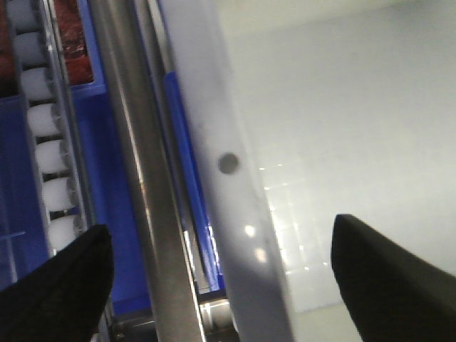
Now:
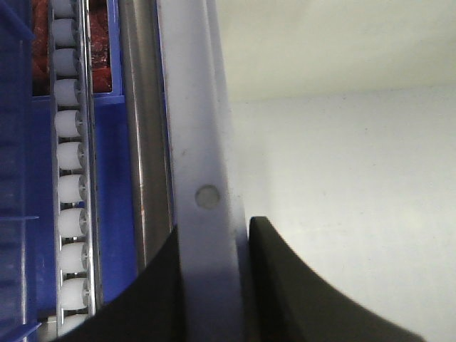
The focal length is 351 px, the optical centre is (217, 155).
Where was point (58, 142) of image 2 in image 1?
[36, 143]
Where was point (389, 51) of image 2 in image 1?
out of view
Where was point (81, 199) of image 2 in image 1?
[72, 204]
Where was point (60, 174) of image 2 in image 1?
[44, 180]
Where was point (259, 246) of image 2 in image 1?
on the gripper
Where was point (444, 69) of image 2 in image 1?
out of view
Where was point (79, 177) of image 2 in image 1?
[66, 179]
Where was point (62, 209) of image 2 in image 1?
[52, 219]
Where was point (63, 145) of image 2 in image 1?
[42, 146]
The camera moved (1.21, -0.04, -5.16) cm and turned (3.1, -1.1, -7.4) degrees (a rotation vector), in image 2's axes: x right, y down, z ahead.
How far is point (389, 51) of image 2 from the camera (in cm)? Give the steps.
Match in image 1: out of view, so can't triangulate
Depth: about 27.2 cm
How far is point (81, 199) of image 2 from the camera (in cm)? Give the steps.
Match in image 1: (72, 204)
Lens distortion: small
Without the rotation = (72, 204) rotated by (-3.1, 1.1, 7.4) degrees = (72, 204)
Parallax in x = 72 - 81 = -9 px, too small to triangulate
Depth: about 38.8 cm
